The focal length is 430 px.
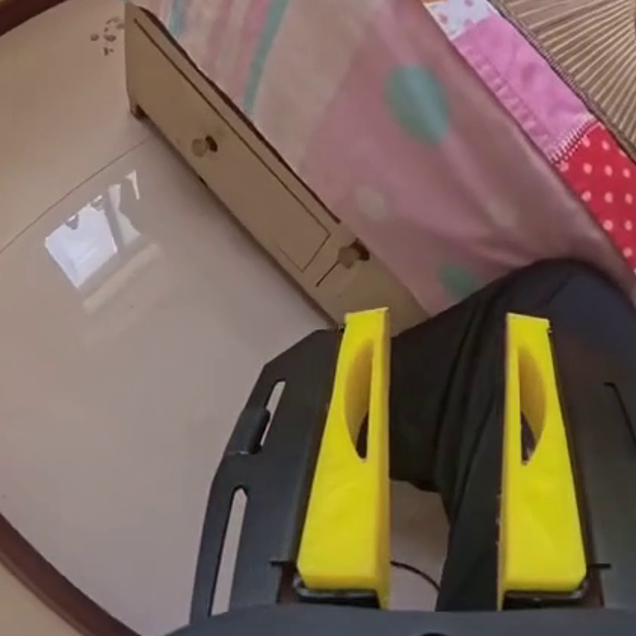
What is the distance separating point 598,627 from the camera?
0.039m

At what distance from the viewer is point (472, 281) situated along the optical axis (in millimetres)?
493

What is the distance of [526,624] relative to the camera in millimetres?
43

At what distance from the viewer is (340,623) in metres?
0.051

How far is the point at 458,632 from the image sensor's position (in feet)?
0.148

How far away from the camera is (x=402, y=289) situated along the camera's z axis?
63.7cm

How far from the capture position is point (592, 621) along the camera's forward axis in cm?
4.0
